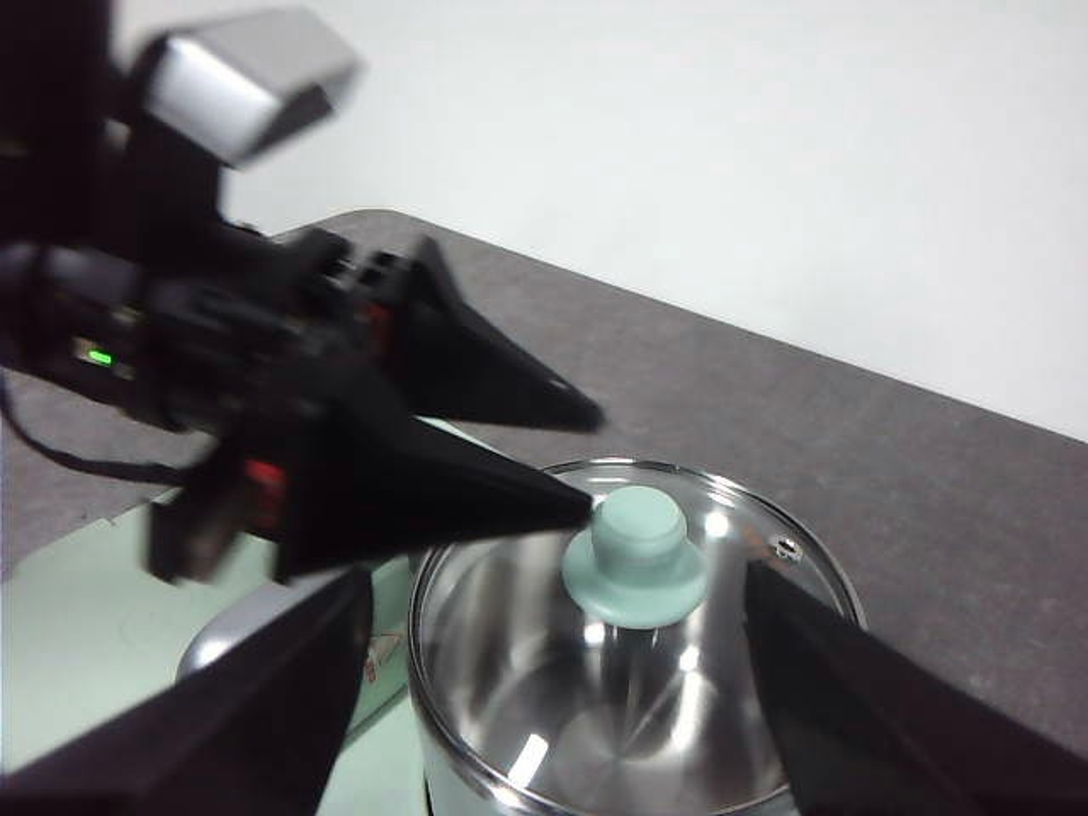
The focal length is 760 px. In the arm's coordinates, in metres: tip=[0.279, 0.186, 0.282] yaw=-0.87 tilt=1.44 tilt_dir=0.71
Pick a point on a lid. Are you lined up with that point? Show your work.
Lid: pixel (510, 680)
Going straight down, the gripper lands: below the image
Offset right in the image ≈ -0.023 m
Offset up in the image ≈ 0.117 m
Image right, in the arm's axes = (cos(yaw), sin(yaw)) = (cos(-0.87), sin(-0.87)) = (0.645, -0.764)
Image up, in the arm's axes = (-sin(yaw), cos(yaw)) = (0.764, 0.645)
Move = offset right * image right + offset up * image up = -0.023 * (0.645, -0.764) + 0.117 * (0.764, 0.645) = (0.075, 0.093) m
Goal = tip + move = (0.279, 0.186) + (0.075, 0.093) = (0.354, 0.279) m
Distance to move = sqrt(0.075^2 + 0.093^2) = 0.119 m
Lined up (within 0.02 m)? 0.119 >= 0.02, so no
